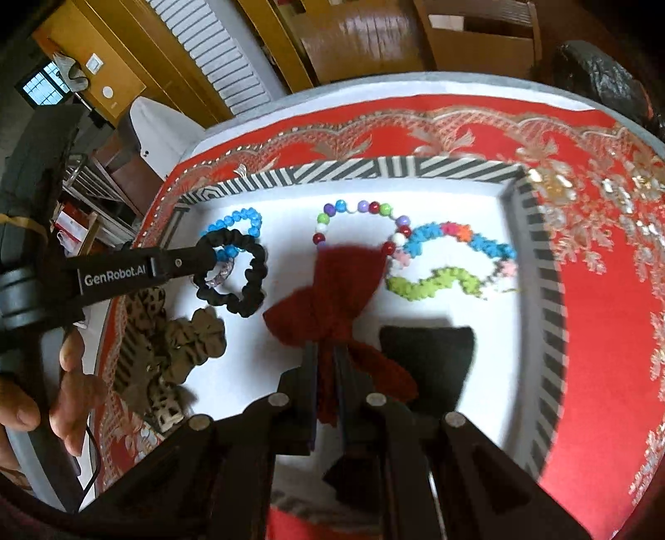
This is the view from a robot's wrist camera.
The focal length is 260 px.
Input: What's the depth of the point at 316,172 in this frame?
[1] 0.127 m
[2] 0.085 m
[3] 0.189 m
Output: [3] 0.189 m
Input: What's the depth of the point at 161,307 in this frame?
[1] 0.101 m
[2] 0.209 m
Output: [2] 0.209 m
Input: What's the depth of the point at 176,175 in this frame?
[1] 0.624 m
[2] 1.049 m
[3] 0.221 m
[4] 0.372 m
Output: [4] 0.372 m
Input: What's the depth of the point at 401,416 in this frame?
[1] 0.047 m
[2] 0.022 m
[3] 0.032 m
[4] 0.069 m
Output: [4] 0.069 m
Input: What's the depth of the point at 329,479 in this frame?
[1] 0.165 m
[2] 0.110 m
Output: [2] 0.110 m
Input: What's the depth of the point at 406,210 in this frame?
[1] 0.176 m
[2] 0.268 m
[3] 0.115 m
Output: [1] 0.176 m
